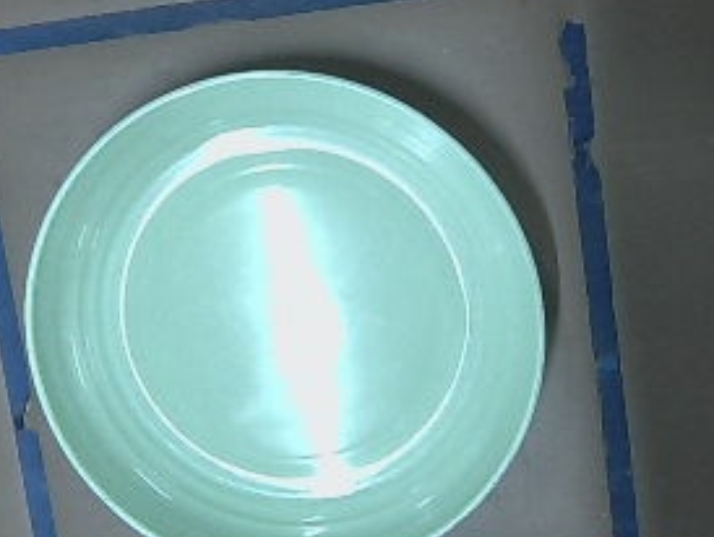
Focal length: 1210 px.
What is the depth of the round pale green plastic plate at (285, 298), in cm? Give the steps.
Physical span: about 20.4 cm
Edges: (27, 324), (543, 324)
Span in pixels = 543 - 27 = 516 px
Distance = focal length * physical span / span in pixels = 1210 * 20.4 / 516 = 47.8 cm
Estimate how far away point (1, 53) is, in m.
0.48
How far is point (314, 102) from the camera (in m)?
0.46
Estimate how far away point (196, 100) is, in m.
0.46
